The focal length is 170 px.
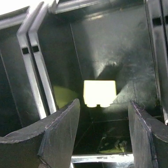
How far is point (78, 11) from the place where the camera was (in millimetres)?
192

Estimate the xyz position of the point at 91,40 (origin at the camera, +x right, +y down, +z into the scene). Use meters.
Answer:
(0.010, -0.056, 0.224)

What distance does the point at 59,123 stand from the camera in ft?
0.322

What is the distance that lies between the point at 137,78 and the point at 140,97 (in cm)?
2.6

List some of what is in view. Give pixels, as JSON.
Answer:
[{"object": "pale yellow-green brick", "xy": [99, 93]}]

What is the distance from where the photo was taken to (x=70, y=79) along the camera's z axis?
0.213 meters

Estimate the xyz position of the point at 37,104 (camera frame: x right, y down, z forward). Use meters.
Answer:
(-0.046, 0.021, 0.182)

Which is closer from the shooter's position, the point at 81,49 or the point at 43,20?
the point at 43,20

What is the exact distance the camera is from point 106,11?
20.3 cm

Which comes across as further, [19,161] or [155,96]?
[155,96]

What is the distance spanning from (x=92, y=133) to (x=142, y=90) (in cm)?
8.6

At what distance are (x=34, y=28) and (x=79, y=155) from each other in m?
0.134

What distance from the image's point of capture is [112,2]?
178mm

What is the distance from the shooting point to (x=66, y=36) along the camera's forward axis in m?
0.218

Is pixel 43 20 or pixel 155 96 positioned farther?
pixel 155 96

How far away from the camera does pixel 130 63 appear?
8.46 inches

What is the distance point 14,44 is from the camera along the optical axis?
0.263m

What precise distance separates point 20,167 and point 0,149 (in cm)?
1.6
